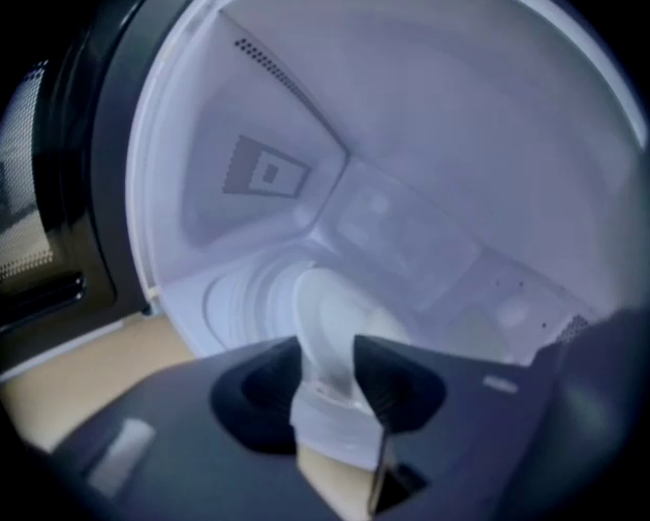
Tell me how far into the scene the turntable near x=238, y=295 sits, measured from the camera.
The camera is separated from the turntable near x=238, y=295 by 4.7 inches.
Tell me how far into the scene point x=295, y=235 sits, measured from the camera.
The camera is separated from point x=295, y=235 by 9.7 inches.
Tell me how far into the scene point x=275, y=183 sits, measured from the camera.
The camera is separated from point x=275, y=183 by 6.9 inches.
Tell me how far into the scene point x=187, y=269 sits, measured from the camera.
The camera is separated from point x=187, y=269 by 4.0 inches.
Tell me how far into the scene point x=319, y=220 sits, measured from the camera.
The camera is separated from point x=319, y=220 by 11.2 inches.
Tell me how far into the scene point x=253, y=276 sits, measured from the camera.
The camera is separated from point x=253, y=276 by 5.6 inches.
